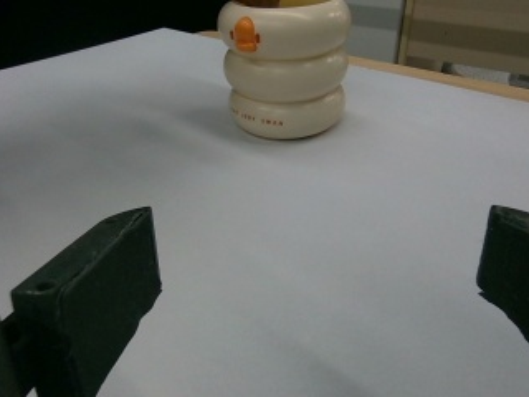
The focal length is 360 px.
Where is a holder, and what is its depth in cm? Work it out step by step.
Location: (285, 66)
Edges: (223, 69), (346, 69)
Size in pixels = 346 - 223 = 123 px
Real size ≈ 9.7 cm
Distance = focal length * real size / size in pixels = 360 * 9.7 / 123 = 28.4 cm
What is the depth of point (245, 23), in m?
0.244
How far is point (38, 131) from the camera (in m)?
0.328
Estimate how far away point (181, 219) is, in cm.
22.7
